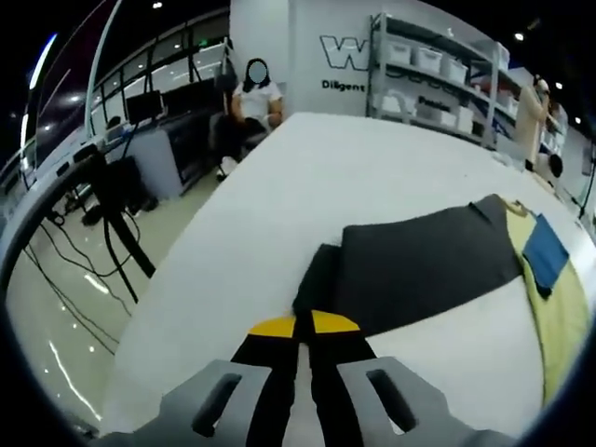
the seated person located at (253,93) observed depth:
153.9 cm
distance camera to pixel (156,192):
157.4 cm
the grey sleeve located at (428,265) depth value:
14.8 cm
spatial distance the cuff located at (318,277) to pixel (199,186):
205.8 cm
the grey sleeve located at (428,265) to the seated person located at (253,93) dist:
196.2 cm
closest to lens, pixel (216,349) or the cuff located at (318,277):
pixel (216,349)
